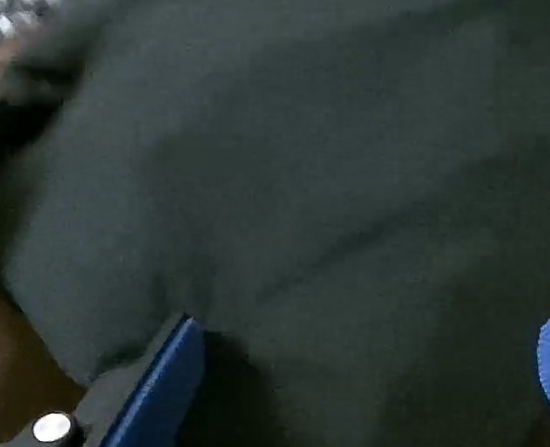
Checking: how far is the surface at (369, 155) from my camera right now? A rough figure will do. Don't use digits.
Fifteen centimetres.
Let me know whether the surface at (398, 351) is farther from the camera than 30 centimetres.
Nope.
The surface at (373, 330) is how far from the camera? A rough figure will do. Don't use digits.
Thirteen centimetres.
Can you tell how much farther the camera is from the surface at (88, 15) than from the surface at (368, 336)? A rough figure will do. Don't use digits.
Eight centimetres.
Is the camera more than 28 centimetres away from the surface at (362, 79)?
Nope.
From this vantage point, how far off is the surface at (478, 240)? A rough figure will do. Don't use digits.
Thirteen centimetres.
